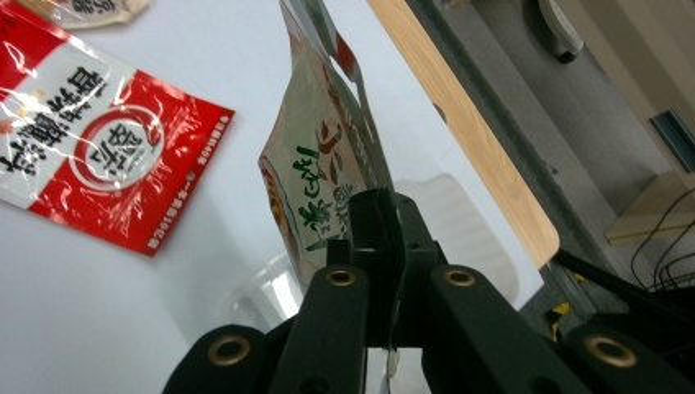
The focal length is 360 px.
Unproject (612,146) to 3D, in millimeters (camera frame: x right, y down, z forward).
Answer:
(1195, -224, 1591)

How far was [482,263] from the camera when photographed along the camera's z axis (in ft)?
1.128

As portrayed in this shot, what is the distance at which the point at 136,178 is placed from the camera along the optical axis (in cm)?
30.7

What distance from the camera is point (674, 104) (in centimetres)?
108.0

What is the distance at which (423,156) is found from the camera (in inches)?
16.96

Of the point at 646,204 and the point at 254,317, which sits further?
the point at 646,204

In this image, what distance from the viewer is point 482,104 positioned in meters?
1.387

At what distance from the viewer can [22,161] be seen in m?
0.280

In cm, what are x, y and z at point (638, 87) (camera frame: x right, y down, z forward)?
(93.1, -34.8, 112.9)

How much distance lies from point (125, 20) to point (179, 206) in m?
0.196

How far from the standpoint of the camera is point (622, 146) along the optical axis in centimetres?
161.7

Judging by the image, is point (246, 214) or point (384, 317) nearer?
point (384, 317)

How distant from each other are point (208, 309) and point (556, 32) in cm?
185.9

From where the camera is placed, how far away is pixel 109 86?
0.326 metres

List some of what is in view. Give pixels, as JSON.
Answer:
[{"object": "pouch", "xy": [323, 164]}]

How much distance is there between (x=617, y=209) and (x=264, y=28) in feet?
5.396

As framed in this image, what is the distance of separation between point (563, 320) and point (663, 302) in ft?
0.927

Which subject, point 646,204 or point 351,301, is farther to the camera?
point 646,204
